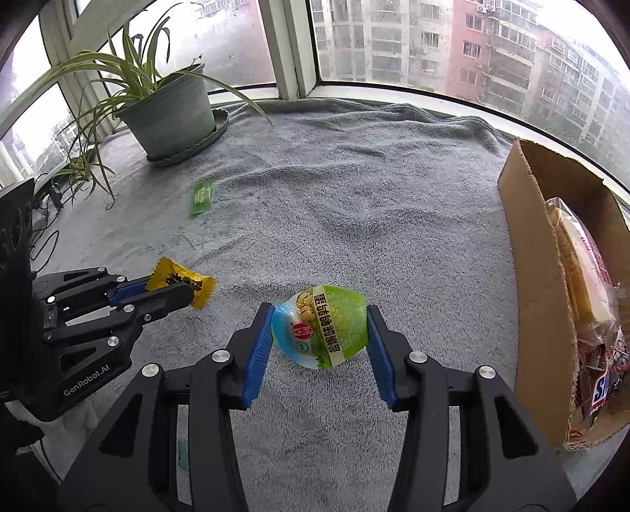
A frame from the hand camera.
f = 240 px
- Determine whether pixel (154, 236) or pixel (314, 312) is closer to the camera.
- pixel (314, 312)
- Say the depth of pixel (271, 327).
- about 10.8 cm
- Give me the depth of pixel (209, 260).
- about 18.9 cm
